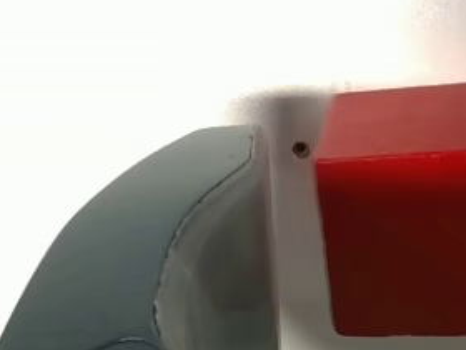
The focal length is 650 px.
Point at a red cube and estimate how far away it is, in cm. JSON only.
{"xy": [428, 170], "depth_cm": 11.5}
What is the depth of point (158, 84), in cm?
16.2
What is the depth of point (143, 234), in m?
0.09
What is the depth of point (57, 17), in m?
0.16
